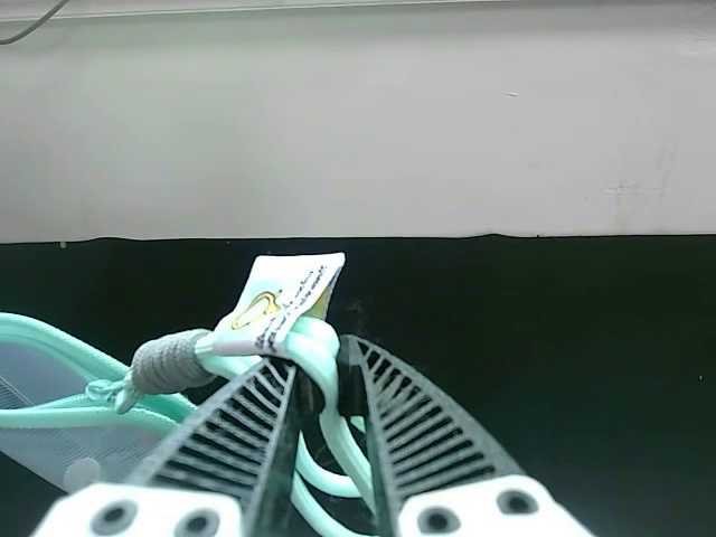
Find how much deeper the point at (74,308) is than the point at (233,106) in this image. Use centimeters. ~6.8 cm.
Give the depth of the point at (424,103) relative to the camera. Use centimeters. ~42.6 cm.
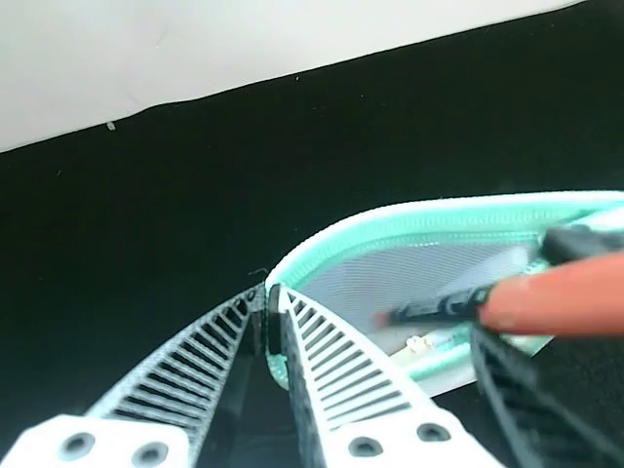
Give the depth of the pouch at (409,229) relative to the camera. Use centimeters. ~15.4 cm.
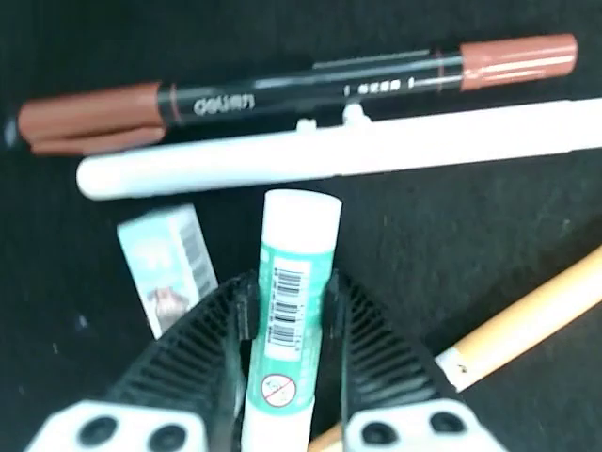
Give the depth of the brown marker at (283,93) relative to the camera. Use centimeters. ~11.3 cm.
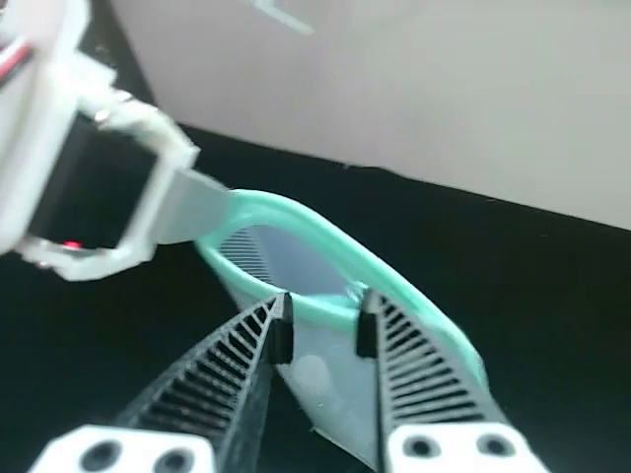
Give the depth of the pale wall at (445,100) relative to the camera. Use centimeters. ~44.9 cm.
